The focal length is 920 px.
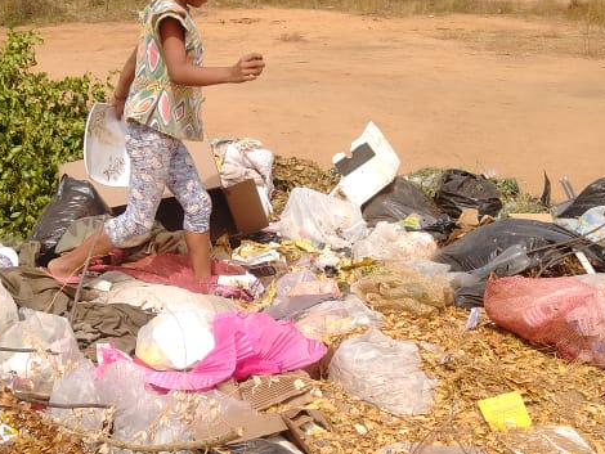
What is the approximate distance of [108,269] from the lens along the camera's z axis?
423 centimetres

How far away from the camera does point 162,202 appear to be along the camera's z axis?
4.70 meters

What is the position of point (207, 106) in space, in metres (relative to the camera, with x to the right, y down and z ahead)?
(-0.89, -1.12, 8.66)

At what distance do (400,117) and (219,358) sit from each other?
5659 millimetres

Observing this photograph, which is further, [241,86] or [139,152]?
[241,86]

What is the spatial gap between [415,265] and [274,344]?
1154 mm

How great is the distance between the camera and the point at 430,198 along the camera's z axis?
18.1ft

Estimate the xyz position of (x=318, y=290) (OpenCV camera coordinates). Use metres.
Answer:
(0.07, 0.29, 4.23)

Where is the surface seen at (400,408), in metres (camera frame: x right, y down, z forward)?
(0.36, 0.67, 3.37)

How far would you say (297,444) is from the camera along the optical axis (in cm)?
302

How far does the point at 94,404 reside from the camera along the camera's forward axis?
285 centimetres

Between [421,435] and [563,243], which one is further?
[563,243]

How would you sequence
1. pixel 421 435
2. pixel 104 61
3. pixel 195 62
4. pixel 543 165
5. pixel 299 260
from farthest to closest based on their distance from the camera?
pixel 104 61
pixel 543 165
pixel 299 260
pixel 195 62
pixel 421 435

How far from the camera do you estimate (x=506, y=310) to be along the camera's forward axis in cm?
391

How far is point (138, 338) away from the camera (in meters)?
3.37

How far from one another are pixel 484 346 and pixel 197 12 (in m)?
14.9

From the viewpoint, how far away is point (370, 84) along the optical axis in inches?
404

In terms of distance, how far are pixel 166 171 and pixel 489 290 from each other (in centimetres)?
149

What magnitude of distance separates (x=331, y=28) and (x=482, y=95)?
253 inches

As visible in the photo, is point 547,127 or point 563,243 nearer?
point 563,243

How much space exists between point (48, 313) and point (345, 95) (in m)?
6.27

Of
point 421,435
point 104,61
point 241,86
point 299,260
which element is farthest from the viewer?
point 104,61

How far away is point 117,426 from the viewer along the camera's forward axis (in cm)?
296
